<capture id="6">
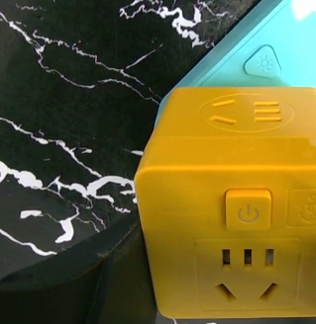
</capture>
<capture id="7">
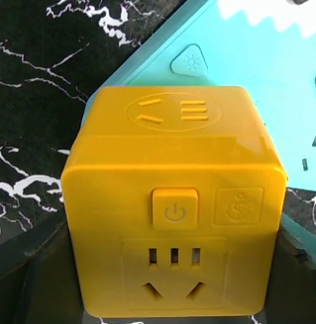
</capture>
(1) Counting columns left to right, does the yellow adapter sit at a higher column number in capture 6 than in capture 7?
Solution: yes
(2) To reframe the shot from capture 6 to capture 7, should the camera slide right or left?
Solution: right
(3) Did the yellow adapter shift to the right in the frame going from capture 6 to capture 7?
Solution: no
